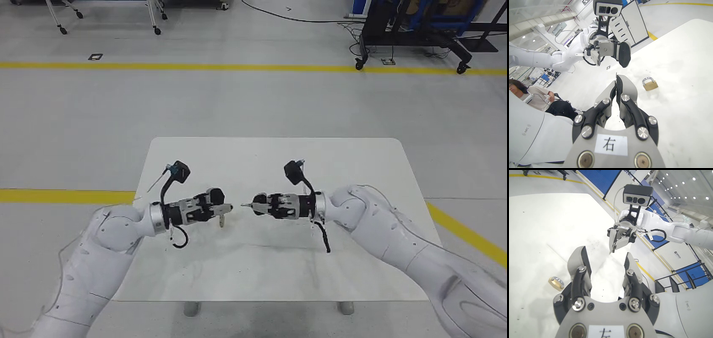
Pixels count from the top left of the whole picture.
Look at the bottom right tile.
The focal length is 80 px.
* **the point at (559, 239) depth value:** 0.287 m
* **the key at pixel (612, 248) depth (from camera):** 0.184 m
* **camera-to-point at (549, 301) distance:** 0.190 m
